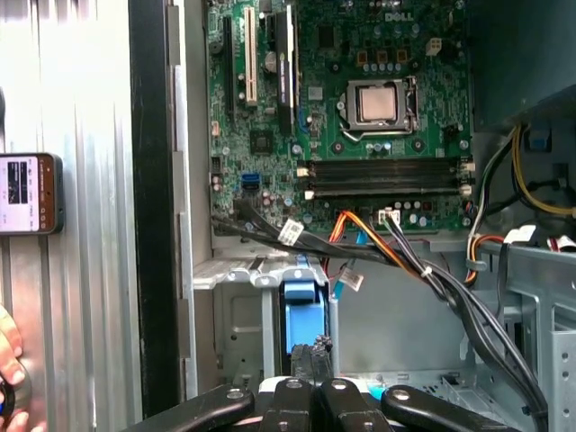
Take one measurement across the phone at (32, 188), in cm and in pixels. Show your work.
Real size ≈ 7.7 cm
Edge pixels: (32, 153), (32, 233)
Apparent size = 233 - 153 = 80 px
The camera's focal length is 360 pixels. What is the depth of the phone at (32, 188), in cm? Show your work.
Depth = focal length · real size / apparent size = 360 · 7.7 / 80 = 34.6 cm
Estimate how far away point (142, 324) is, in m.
0.177
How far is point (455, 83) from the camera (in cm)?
33.2
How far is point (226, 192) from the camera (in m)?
0.332
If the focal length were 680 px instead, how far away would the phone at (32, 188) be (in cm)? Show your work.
Depth = focal length · real size / apparent size = 680 · 7.7 / 80 = 65.5 cm
